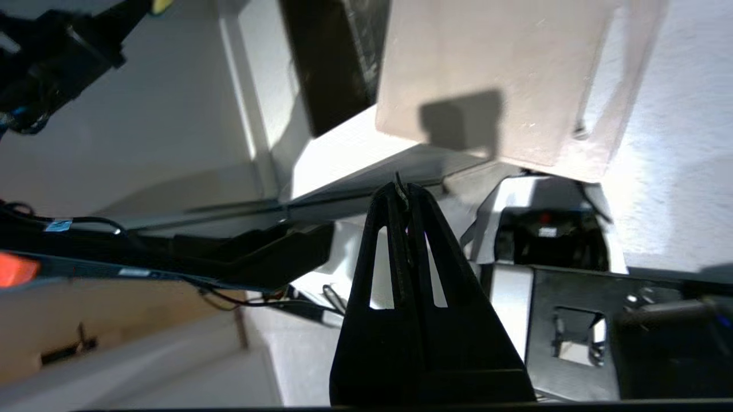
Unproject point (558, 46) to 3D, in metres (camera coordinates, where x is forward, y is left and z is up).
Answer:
(0.447, -0.233, 0.197)

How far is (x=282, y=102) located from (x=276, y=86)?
44 millimetres

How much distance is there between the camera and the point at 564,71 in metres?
0.446

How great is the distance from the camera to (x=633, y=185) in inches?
16.53

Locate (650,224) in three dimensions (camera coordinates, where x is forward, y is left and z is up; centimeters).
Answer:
(41.2, -32.0, -1.9)

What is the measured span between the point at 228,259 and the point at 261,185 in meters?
0.587

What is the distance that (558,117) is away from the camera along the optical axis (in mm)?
457

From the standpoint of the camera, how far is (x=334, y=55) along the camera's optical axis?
2.983ft

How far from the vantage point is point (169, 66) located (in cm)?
80.1

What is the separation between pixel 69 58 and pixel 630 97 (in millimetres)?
635

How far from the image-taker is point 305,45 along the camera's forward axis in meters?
0.852

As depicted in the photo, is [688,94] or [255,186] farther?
[255,186]

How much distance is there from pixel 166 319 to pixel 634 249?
2.966 m

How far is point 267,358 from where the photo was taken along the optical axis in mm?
2845

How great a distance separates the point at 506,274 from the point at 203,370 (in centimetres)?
281.5

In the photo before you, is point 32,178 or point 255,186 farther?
point 255,186

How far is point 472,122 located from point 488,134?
30 millimetres

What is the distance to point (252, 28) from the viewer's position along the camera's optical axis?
0.906 metres

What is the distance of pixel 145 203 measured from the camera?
28.05 inches

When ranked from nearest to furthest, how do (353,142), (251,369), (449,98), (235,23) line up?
1. (449,98)
2. (353,142)
3. (235,23)
4. (251,369)

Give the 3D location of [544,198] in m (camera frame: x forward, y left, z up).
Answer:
(1.124, -0.543, 0.027)

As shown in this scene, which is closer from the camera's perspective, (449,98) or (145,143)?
(449,98)

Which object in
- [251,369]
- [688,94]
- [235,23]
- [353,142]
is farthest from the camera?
[251,369]
